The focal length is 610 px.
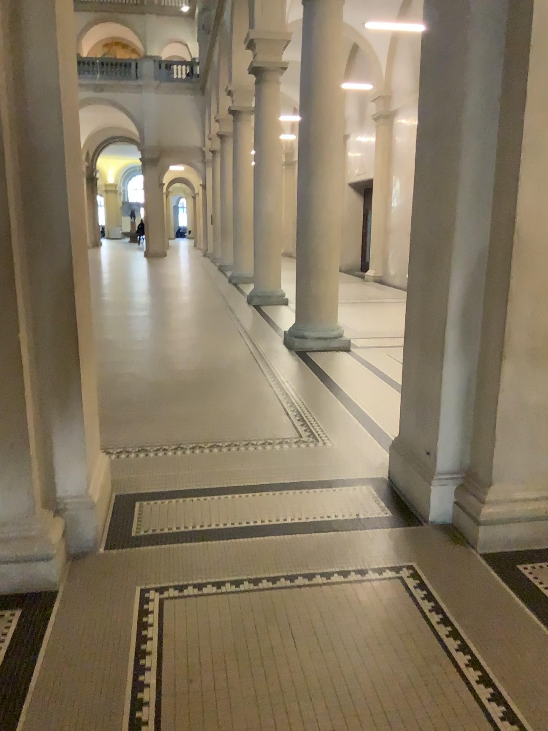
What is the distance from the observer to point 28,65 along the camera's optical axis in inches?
94.5

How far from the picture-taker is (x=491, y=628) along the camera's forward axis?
2.33 m

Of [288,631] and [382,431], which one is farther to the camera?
[382,431]

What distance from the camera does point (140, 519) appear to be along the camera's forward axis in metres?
3.18

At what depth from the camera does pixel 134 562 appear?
9.15ft

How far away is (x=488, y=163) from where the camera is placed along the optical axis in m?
2.75

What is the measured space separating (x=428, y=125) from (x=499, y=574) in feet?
7.19

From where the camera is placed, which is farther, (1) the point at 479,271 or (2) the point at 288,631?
(1) the point at 479,271

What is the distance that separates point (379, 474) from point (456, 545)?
2.86ft

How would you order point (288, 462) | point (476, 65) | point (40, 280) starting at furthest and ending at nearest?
1. point (288, 462)
2. point (476, 65)
3. point (40, 280)

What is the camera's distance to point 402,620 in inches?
93.2

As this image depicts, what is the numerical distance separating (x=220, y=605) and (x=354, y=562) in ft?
2.19

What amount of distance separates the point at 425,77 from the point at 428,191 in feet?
1.94

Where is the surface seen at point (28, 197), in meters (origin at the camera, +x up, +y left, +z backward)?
(0.64, 0.98, -2.44)

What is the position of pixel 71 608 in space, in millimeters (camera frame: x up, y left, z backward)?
(-1003, 806, -2428)

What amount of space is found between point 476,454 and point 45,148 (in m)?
2.40

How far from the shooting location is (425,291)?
322cm

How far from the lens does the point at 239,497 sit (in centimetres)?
344

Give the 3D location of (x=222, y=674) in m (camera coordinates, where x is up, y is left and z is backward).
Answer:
(-1.09, 0.17, -2.09)

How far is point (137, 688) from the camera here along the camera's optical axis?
6.64ft

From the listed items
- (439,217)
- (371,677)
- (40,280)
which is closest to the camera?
(371,677)

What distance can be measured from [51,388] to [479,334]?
6.52 feet
